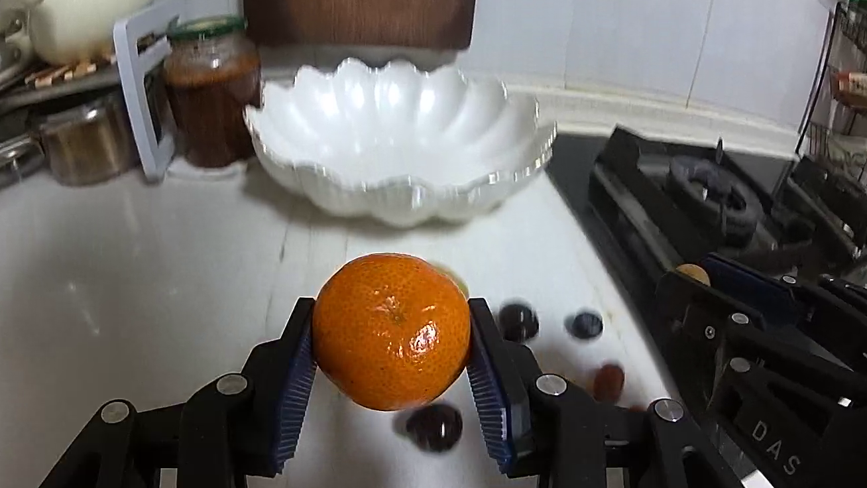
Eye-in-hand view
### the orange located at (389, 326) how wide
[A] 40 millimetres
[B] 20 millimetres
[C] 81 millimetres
[A]

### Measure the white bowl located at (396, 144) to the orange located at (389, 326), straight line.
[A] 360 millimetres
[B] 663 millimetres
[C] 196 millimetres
[A]

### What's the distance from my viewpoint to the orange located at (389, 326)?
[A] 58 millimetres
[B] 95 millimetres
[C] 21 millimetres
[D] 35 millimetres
[B]

